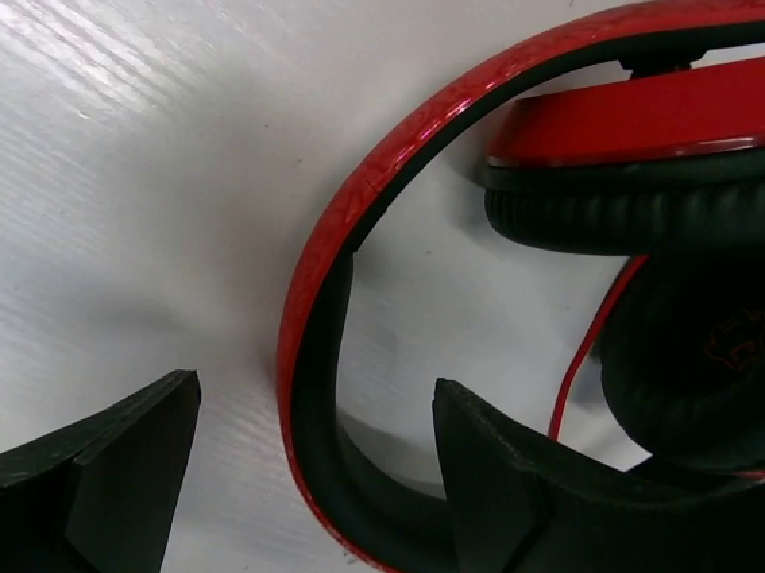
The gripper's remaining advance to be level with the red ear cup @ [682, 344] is 2.7 centimetres.
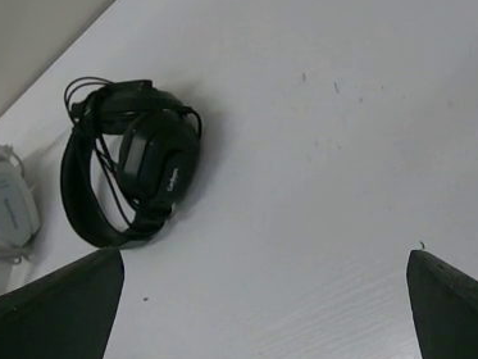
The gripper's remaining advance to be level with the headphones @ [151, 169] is 22.4 centimetres.
